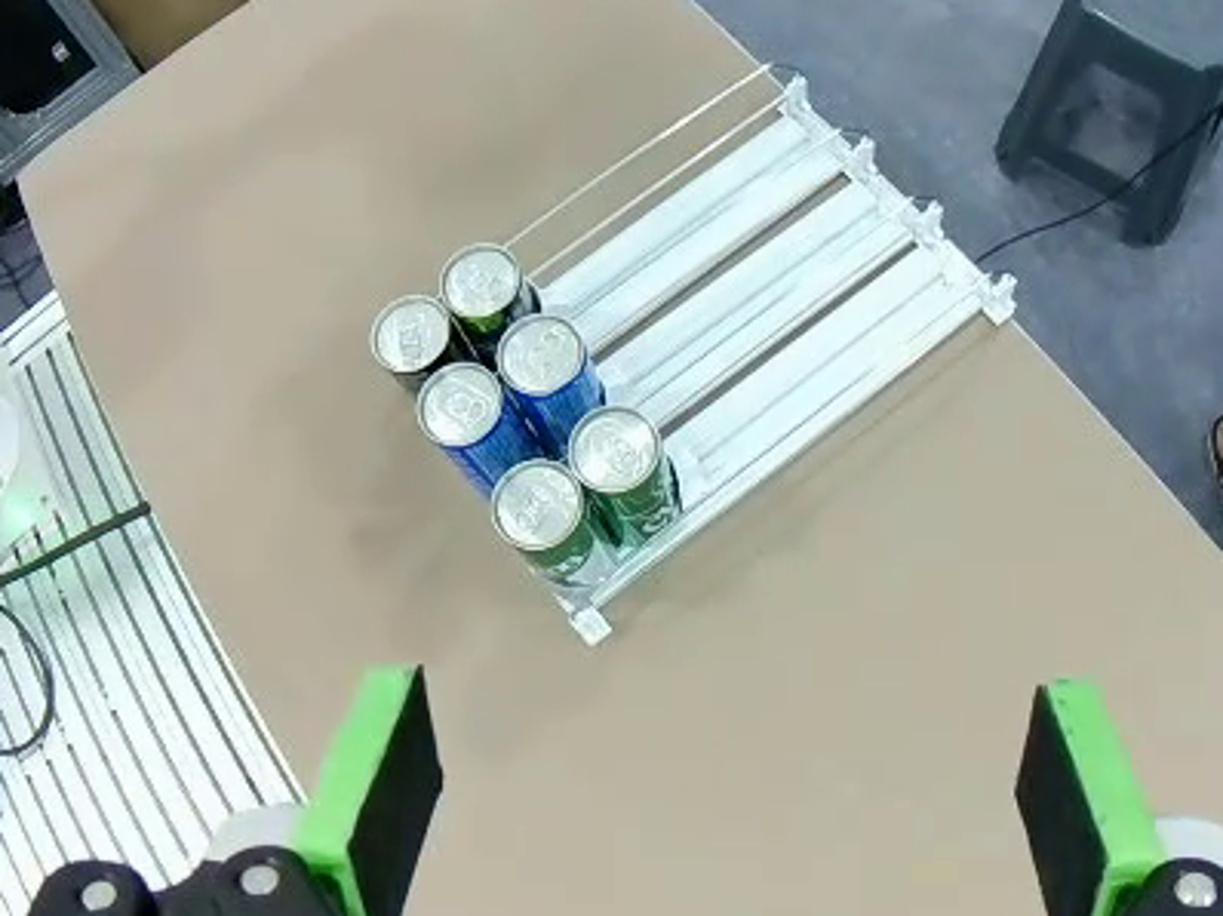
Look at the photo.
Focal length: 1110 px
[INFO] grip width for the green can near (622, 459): 0.046 metres
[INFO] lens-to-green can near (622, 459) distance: 0.608 metres
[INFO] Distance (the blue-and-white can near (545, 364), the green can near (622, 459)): 0.074 metres
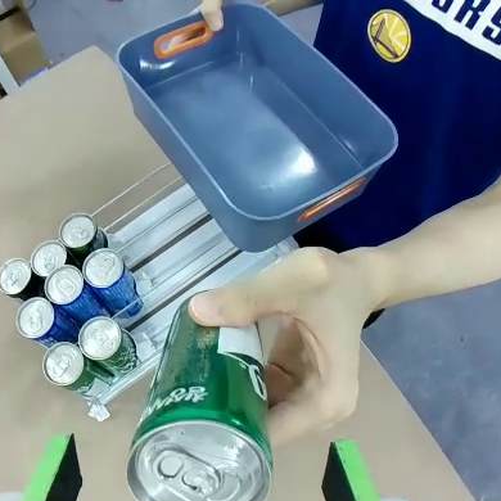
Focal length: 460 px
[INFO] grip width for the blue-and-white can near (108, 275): 0.049 metres
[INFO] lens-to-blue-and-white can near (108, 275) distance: 0.555 metres
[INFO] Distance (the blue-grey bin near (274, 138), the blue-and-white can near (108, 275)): 0.258 metres
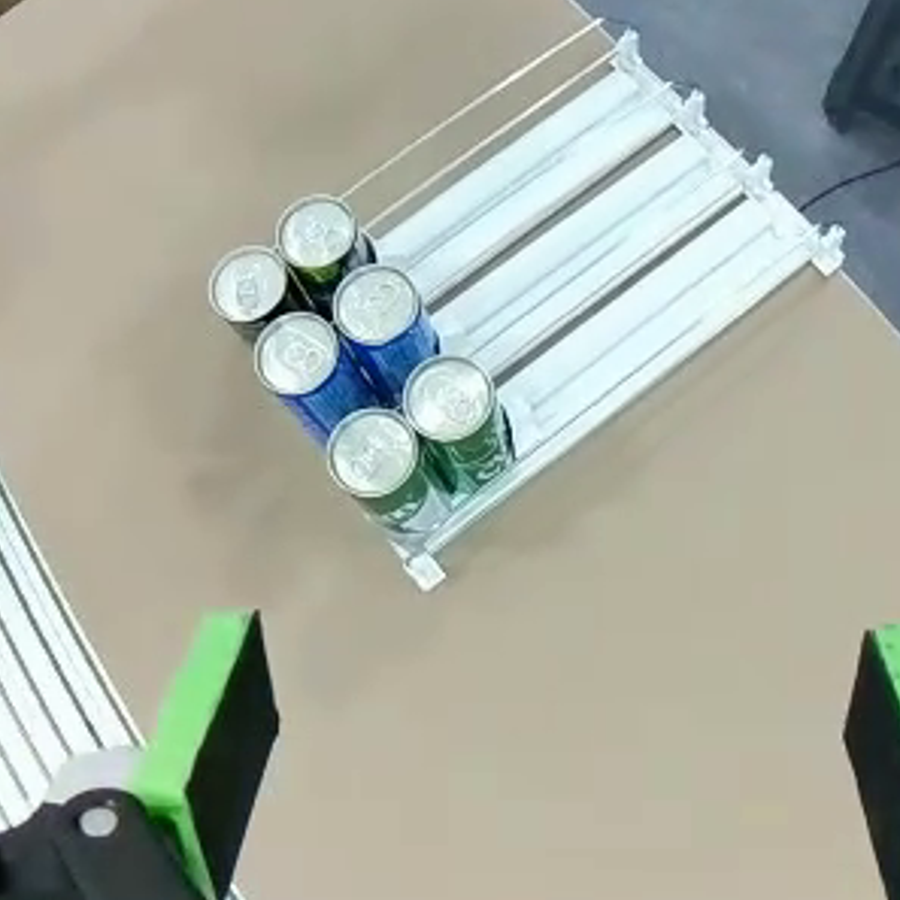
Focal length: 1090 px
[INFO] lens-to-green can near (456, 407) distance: 0.609 metres
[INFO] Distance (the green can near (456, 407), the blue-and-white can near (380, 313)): 0.074 metres
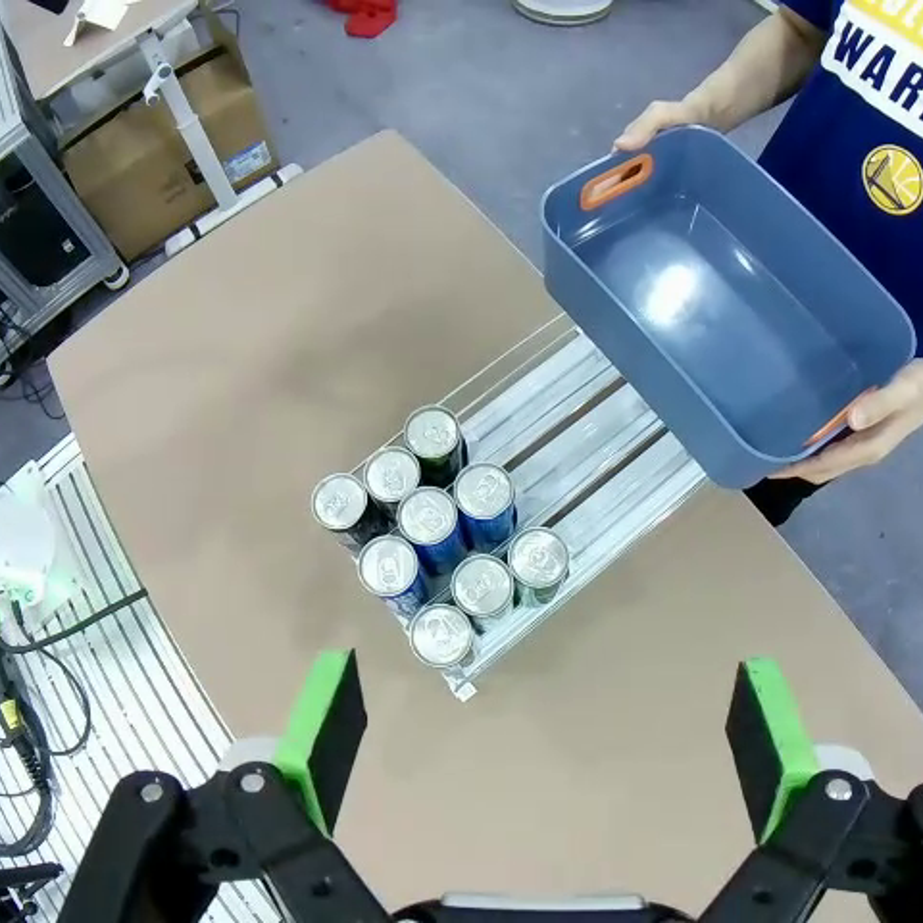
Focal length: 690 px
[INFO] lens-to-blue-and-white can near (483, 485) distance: 0.590 metres
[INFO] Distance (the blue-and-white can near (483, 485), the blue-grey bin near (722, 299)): 0.266 metres
